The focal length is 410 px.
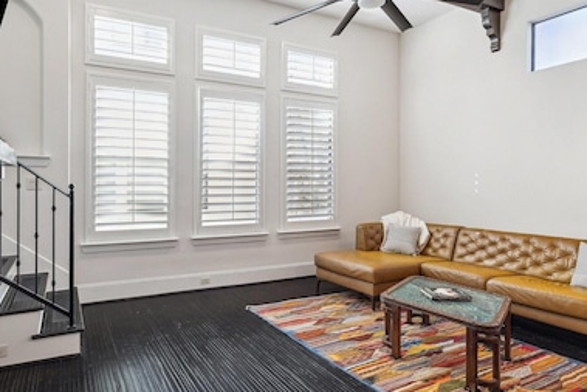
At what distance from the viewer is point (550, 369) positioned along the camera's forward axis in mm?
3063

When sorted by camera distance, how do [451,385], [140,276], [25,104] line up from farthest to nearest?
1. [140,276]
2. [25,104]
3. [451,385]

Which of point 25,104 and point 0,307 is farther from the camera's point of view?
point 25,104

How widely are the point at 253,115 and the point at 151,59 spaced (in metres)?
1.38

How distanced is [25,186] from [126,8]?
2.17 metres

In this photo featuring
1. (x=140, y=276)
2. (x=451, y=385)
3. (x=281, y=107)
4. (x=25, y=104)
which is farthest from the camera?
(x=281, y=107)

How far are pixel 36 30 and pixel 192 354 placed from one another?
3438mm

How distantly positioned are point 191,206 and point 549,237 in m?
3.78

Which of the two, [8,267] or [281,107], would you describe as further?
[281,107]

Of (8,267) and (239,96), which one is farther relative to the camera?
(239,96)

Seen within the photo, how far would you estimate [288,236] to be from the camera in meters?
5.49

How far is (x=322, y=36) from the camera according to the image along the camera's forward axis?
572 centimetres

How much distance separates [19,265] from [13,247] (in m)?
0.24

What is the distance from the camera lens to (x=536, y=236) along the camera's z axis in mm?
4413

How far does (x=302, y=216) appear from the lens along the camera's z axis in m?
5.61

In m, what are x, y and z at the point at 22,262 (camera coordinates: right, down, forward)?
(-2.67, 0.65, 3.79)

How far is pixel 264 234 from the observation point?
5.28 m

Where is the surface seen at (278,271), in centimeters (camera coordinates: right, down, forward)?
(-24, 100, 541)

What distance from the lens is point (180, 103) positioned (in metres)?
4.65

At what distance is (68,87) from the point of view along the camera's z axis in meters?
3.98

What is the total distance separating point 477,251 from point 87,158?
4.40 m

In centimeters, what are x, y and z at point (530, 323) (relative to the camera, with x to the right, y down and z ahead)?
(223, 121, 413)

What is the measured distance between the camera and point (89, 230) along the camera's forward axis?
4.16m
